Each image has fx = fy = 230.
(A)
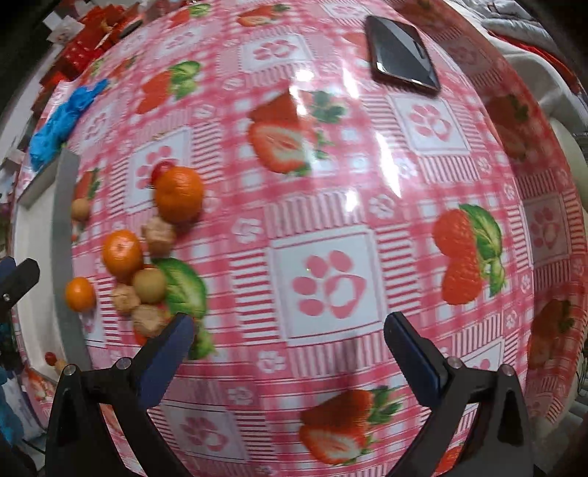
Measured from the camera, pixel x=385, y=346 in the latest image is 141 millimeters away.
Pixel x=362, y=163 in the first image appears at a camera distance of 155 millimeters.
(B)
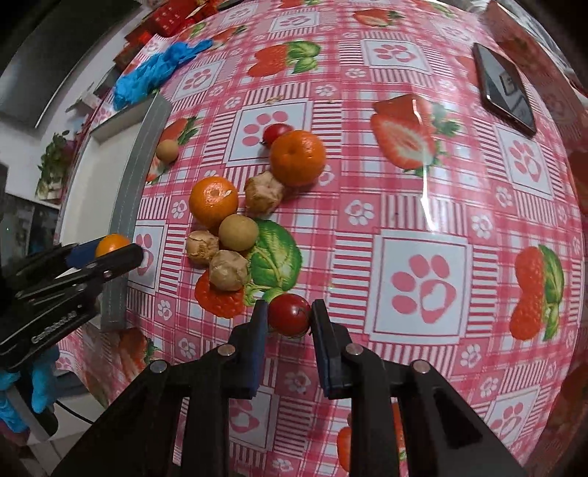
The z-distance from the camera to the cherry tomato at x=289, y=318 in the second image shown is 112 millimeters.
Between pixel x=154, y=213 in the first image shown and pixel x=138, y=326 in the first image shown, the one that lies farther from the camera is pixel x=154, y=213 in the first image shown.
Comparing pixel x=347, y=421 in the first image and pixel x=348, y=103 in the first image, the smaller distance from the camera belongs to pixel x=347, y=421 in the first image.
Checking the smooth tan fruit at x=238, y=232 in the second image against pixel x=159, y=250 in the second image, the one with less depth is the smooth tan fruit at x=238, y=232 in the second image.
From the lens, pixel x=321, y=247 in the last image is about 153 millimeters away.
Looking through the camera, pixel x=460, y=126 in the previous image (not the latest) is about 151 millimeters away.
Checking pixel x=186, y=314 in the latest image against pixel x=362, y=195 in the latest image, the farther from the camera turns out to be pixel x=186, y=314 in the latest image.
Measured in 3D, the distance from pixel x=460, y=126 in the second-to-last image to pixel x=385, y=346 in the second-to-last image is 219 millimeters.
